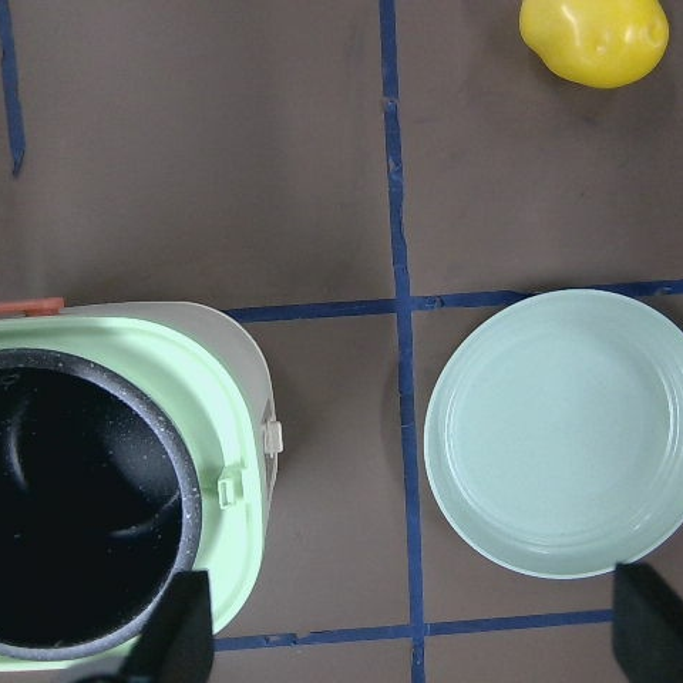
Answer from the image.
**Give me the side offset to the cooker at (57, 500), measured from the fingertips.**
18.9 cm to the left

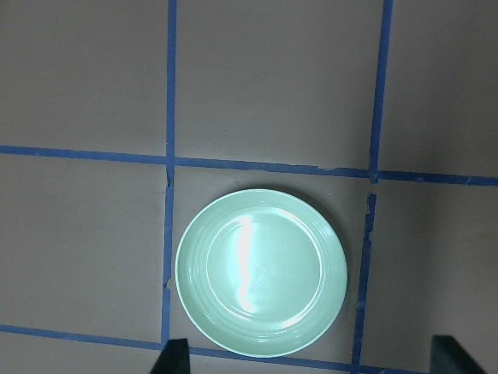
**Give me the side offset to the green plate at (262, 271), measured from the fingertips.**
3.0 cm to the left

